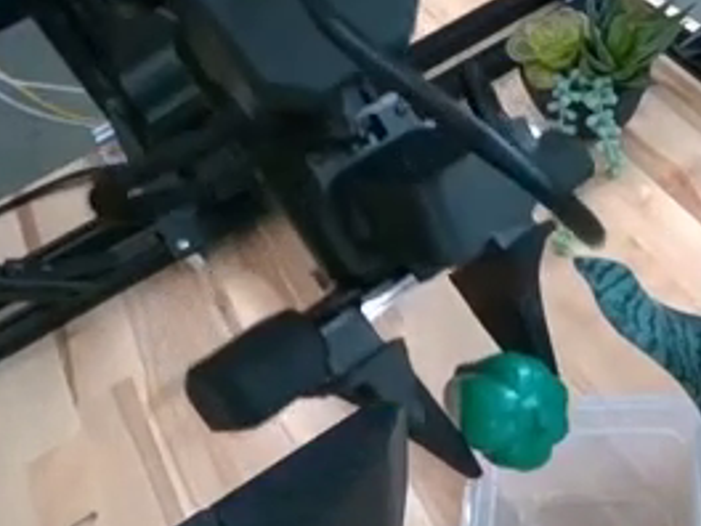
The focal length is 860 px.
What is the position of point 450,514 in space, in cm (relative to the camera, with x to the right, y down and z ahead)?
(6.0, 15.0, 51.0)

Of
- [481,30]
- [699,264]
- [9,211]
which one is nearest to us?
[699,264]

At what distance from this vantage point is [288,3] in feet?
0.906

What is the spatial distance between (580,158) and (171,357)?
39.2 centimetres

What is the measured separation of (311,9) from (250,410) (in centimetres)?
13.4

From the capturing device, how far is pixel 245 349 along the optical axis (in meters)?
0.309

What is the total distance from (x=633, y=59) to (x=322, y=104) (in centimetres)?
38.7

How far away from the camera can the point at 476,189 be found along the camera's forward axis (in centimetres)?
31.3

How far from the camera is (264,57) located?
10.95 inches

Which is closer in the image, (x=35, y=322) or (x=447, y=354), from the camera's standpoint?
(x=447, y=354)

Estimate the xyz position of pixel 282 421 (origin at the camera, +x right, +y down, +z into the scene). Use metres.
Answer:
(-0.043, 0.106, 0.595)

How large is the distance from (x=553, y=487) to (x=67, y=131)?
2.239m

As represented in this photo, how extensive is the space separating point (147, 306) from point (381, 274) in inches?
16.43

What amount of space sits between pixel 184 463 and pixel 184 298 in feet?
0.472

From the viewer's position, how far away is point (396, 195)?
1.011 feet

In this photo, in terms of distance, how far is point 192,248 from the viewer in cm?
71.1

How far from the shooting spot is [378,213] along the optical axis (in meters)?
0.315

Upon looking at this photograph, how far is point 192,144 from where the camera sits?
66.0 cm

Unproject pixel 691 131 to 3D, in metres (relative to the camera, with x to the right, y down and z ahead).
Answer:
(0.262, -0.103, 0.631)

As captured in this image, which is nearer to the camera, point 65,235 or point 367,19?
point 367,19

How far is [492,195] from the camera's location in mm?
315

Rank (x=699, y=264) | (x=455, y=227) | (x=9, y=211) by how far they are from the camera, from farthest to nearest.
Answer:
(x=9, y=211)
(x=699, y=264)
(x=455, y=227)
